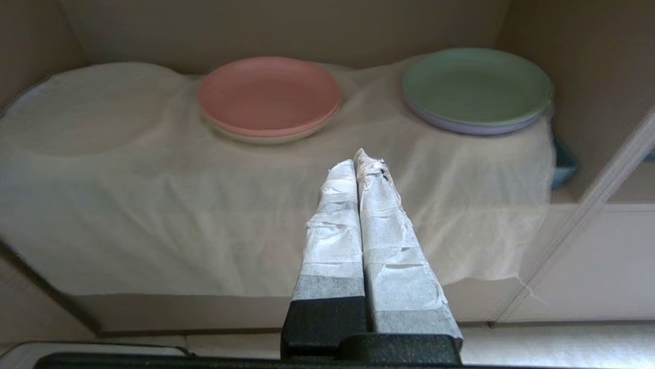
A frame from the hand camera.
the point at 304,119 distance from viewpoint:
43.4 cm.
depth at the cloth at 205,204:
41.1 cm.
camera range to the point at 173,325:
64.1 cm.
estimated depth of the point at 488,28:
59.5 cm.
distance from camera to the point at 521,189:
42.0 cm.
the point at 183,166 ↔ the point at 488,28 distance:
57.0 cm.
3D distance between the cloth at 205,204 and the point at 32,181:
20.6 cm.
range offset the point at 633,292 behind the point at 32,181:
22.0 cm.
